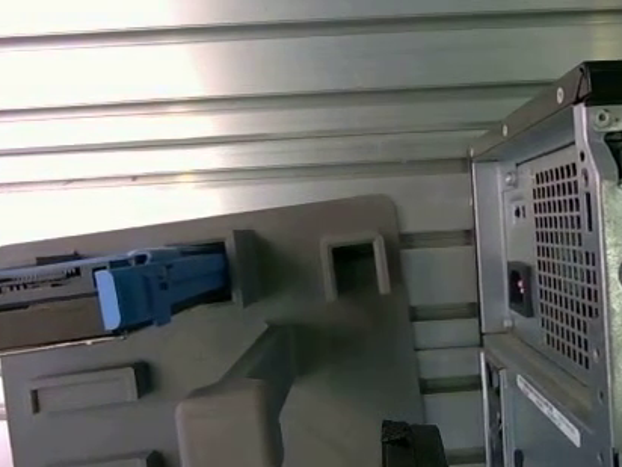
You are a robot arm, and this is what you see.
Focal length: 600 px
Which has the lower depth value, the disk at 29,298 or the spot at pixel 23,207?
The disk at 29,298
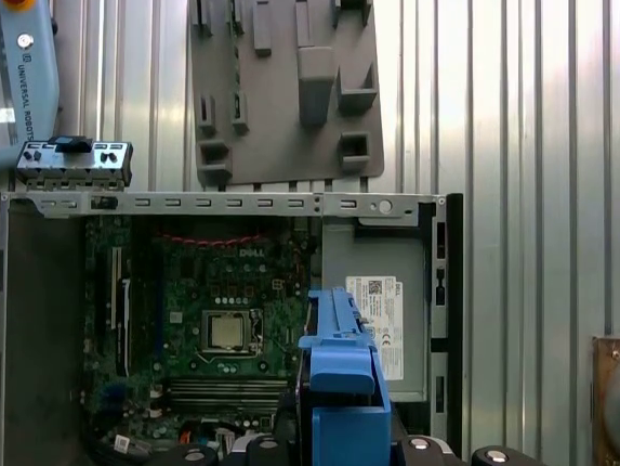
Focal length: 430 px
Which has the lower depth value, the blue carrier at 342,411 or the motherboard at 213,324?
The blue carrier
